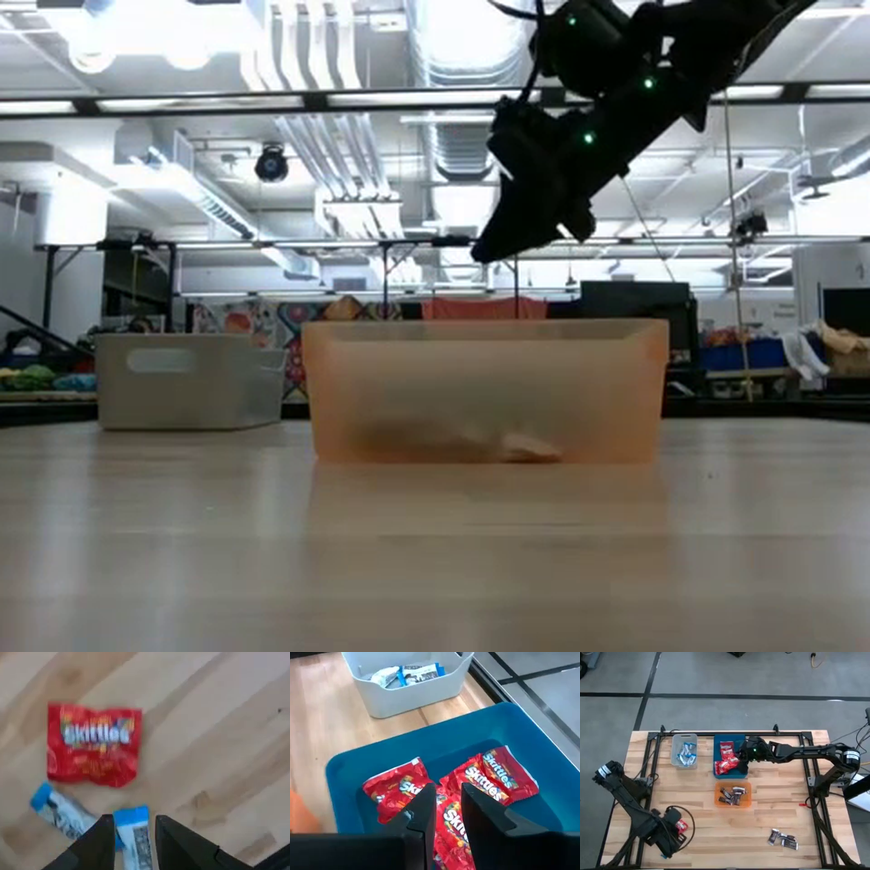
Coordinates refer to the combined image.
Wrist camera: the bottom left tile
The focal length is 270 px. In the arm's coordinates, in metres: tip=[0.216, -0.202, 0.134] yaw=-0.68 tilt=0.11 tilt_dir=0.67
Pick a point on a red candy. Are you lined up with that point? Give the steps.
Red candy: pixel (91, 743)
Where the gripper would land: (119, 766)
Offset right in the image ≈ -0.025 m
Offset up in the image ≈ 0.020 m
Image right, in the arm's axes = (cos(yaw), sin(yaw)) = (cos(-0.68), sin(-0.68)) = (0.778, -0.629)
Image up, in the arm's axes = (-sin(yaw), cos(yaw)) = (0.629, 0.778)
Move = offset right × image right + offset up × image up = -0.025 × (0.778, -0.629) + 0.020 × (0.629, 0.778) = (-0.007, 0.031) m
Goal = tip + move = (0.216, -0.202) + (-0.007, 0.031) = (0.209, -0.171) m
Distance to move = √((-0.007)² + 0.031²) = 0.032 m
Lined up (within 0.02 m)? 0.032 ≥ 0.02, so no
